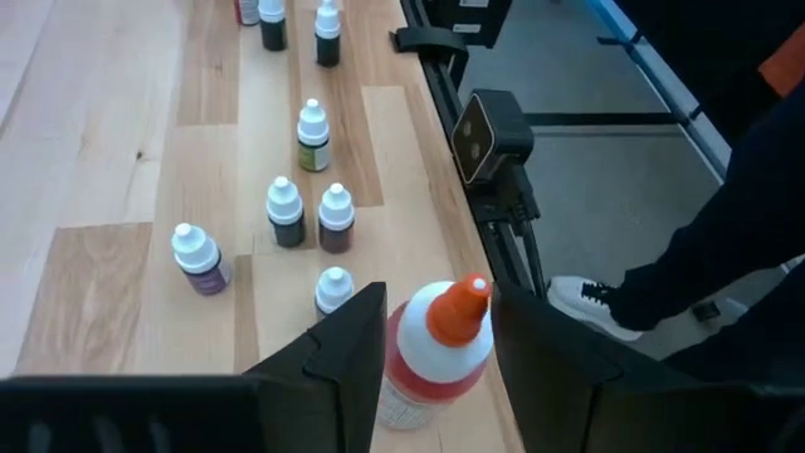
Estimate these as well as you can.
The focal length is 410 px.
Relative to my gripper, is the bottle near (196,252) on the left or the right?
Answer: Left, judging by the image.
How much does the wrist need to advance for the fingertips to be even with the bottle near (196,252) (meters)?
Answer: Around 0.067 m forward.
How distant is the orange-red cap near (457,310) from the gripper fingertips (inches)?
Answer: The gap is 0.3 in.
